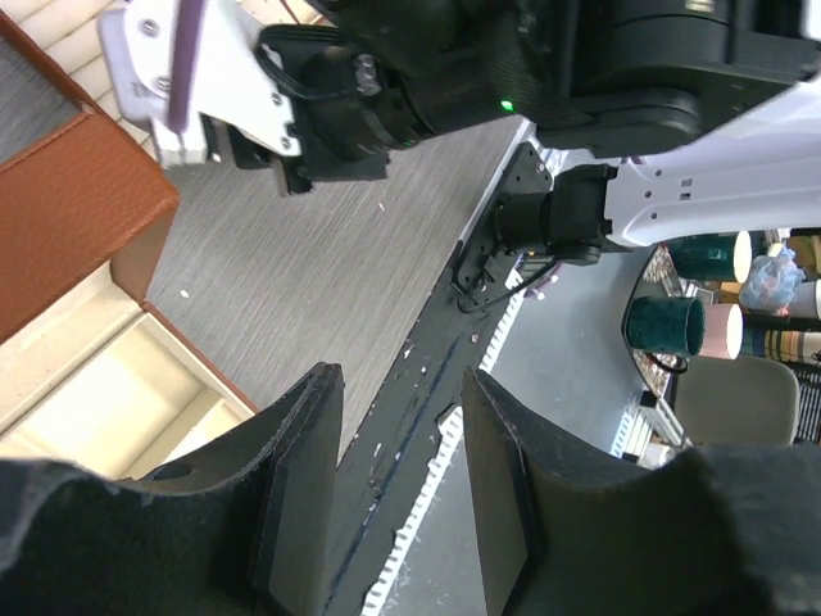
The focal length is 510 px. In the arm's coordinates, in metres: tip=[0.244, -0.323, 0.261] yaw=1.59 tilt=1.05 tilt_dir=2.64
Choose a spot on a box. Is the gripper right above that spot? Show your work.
Box: at (107, 390)
Going straight down, the gripper lands at: (190, 335)
Error right in the image ≈ -0.033 m
Error up in the image ≈ -0.036 m
Image right, in the arm's axes = (cos(yaw), sin(yaw)) = (cos(1.59), sin(1.59)) = (-0.019, 1.000)
Image up, in the arm's axes = (-sin(yaw), cos(yaw)) = (-1.000, -0.019)
Move = error right × image right + error up × image up = -0.033 × (-0.019, 1.000) + (-0.036) × (-1.000, -0.019) = (0.037, -0.032) m
Target = tip + move = (0.244, -0.323) + (0.037, -0.032) = (0.281, -0.355) m
Distance to move = √(0.037² + (-0.032)²) = 0.049 m
Lined up (within 0.02 m)? 0.049 ≥ 0.02, so no
